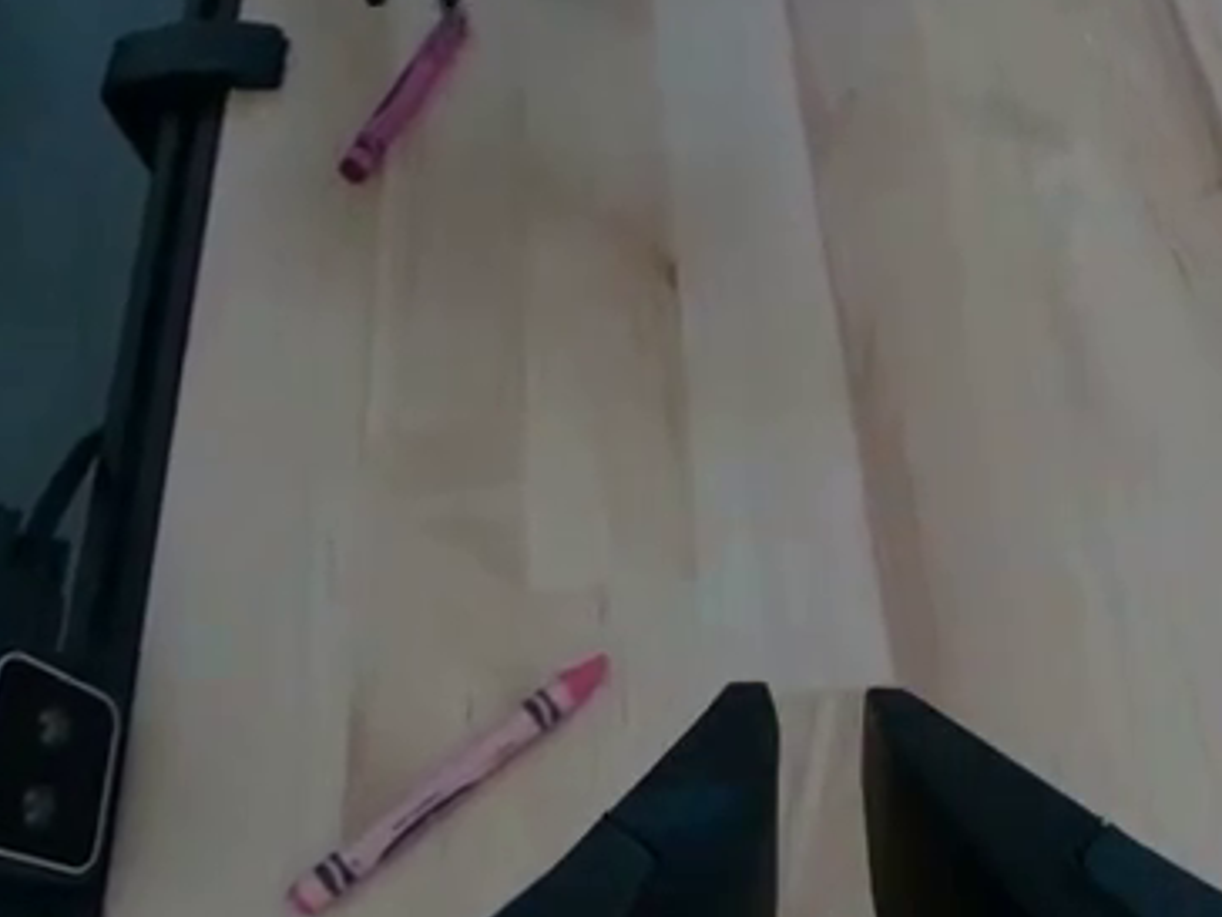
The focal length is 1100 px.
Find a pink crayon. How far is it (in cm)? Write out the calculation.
Location: (548, 710)
Opposite edges: (297, 906), (606, 662)
Apparent size = sqrt((606 - 297)**2 + (906 - 662)**2) = 394 px
Real size ~ 9.2 cm
Depth = focal length * real size / apparent size = 1100 * 9.2 / 394 = 25.7 cm
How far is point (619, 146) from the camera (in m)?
0.362
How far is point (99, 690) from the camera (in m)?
0.263
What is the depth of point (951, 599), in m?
0.288
